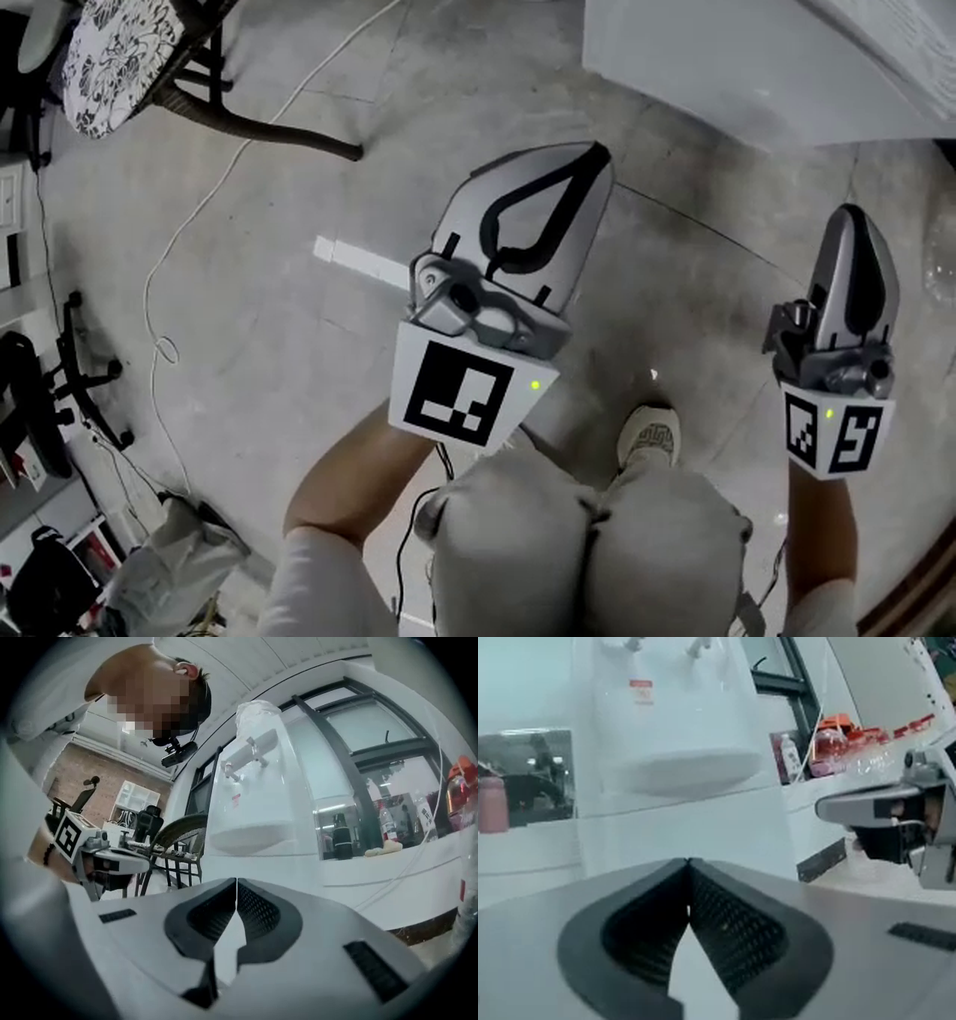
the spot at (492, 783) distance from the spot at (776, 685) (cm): 149.7
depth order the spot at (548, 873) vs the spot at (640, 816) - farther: spot at (548, 873)
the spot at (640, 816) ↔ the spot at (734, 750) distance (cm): 13.5
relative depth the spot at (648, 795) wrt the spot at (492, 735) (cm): -34.5
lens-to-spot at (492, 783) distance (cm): 37.9
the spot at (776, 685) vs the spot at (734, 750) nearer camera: spot at (734, 750)
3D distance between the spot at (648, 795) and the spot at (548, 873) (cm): 40.9
